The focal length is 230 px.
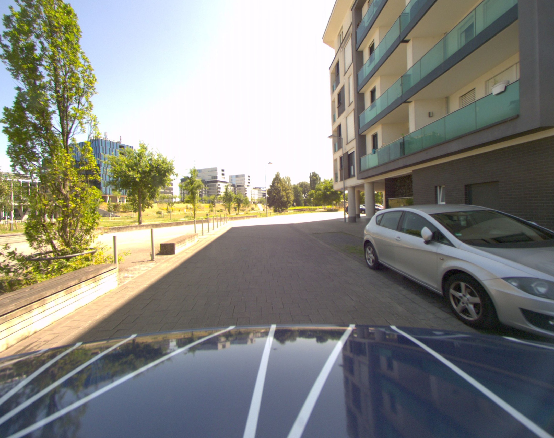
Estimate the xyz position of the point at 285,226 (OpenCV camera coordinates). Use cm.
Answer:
(69, 57, 1935)

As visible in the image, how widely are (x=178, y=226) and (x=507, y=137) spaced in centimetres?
1931

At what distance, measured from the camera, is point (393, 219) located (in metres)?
4.71

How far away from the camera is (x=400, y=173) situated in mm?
11957

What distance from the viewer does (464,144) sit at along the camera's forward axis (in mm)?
7495

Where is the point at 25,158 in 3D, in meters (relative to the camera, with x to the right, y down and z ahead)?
(-5.35, -1.29, 4.80)

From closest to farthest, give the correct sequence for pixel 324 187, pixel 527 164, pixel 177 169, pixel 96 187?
pixel 96 187 < pixel 527 164 < pixel 177 169 < pixel 324 187

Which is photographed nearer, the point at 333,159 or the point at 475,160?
the point at 475,160

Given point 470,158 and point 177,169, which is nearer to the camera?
point 470,158

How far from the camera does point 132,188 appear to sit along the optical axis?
65.1 feet

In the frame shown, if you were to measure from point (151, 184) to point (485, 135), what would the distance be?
20.6 metres

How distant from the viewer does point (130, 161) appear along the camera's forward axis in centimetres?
1763

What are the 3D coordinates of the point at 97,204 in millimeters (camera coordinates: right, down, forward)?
(-4151, -337, 5302)

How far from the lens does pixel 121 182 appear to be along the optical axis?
59.1ft

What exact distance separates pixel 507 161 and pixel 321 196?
4429 centimetres

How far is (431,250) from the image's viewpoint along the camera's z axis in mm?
3435

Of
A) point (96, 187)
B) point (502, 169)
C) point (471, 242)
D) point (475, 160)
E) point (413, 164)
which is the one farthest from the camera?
point (413, 164)

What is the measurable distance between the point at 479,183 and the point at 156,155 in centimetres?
2037

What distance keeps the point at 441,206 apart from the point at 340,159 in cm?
1240

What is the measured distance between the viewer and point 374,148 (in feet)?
48.7

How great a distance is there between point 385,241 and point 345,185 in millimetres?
15859

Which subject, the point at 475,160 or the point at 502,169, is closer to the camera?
the point at 502,169

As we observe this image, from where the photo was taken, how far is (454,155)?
8101 mm
